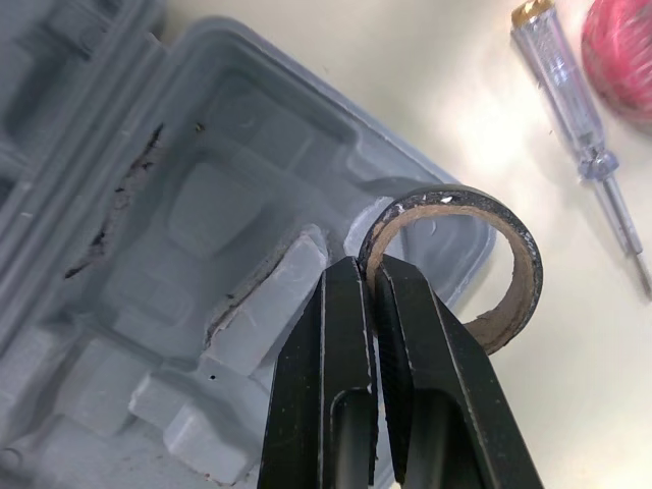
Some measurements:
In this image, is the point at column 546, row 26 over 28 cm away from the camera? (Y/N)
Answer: N.
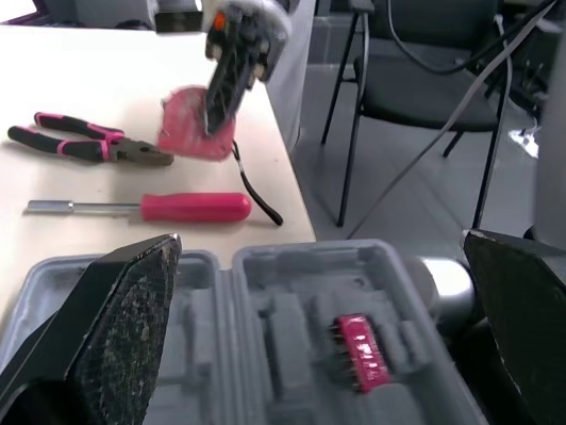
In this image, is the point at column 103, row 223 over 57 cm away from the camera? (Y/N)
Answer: N.
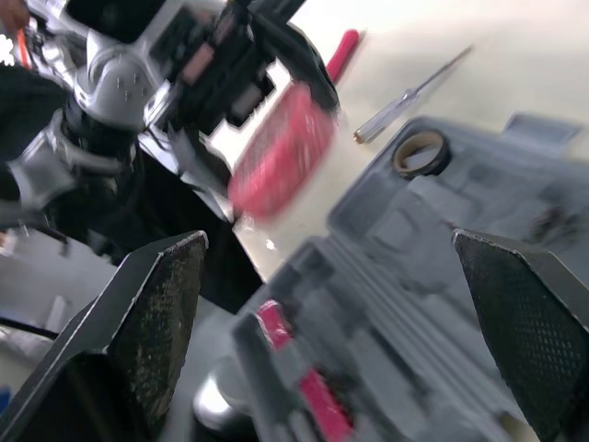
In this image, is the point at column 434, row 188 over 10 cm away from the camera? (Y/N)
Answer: Y.
